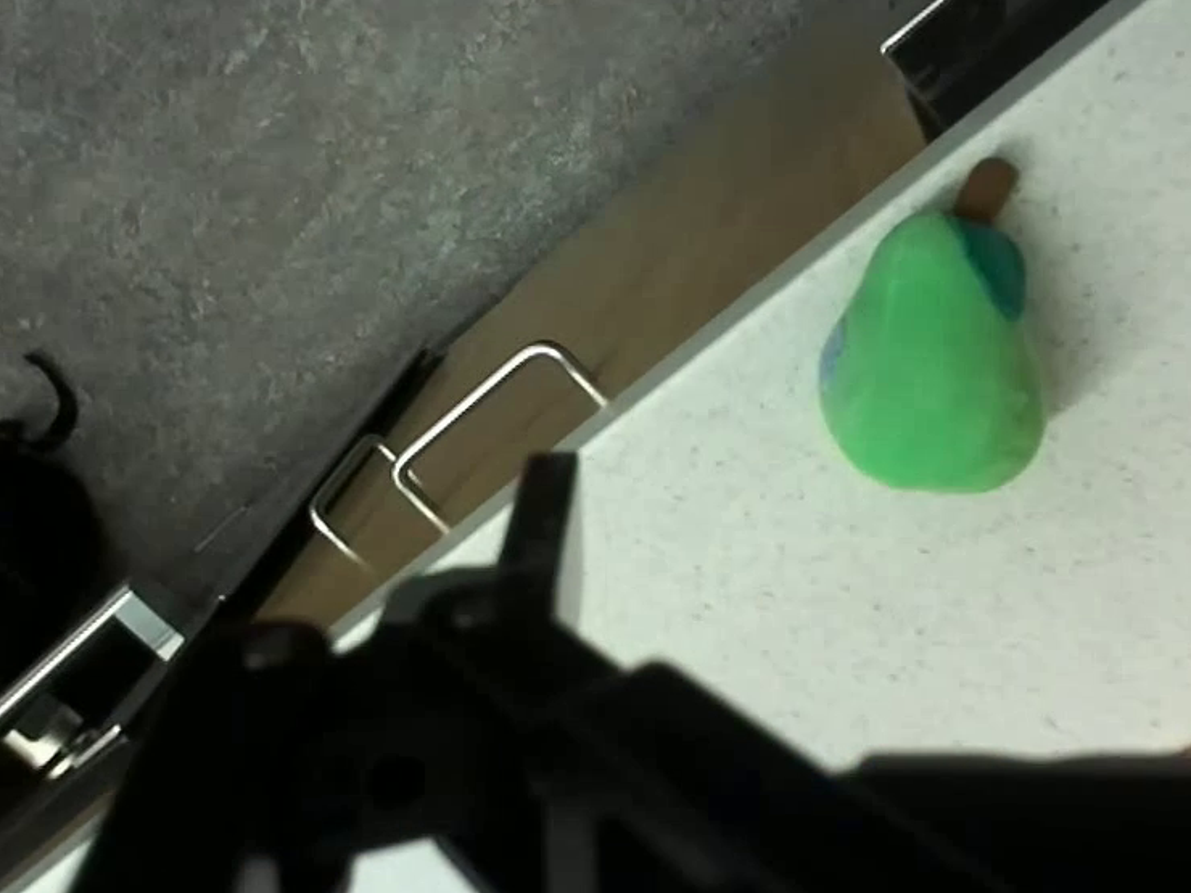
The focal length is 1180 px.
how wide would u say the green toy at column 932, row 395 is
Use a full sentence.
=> Side to side, the width of the green toy at column 932, row 395 is about 5.3 centimeters.
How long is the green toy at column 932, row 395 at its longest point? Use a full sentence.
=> In the real world, the longest dimension of the green toy at column 932, row 395 is about 7.4 centimeters.
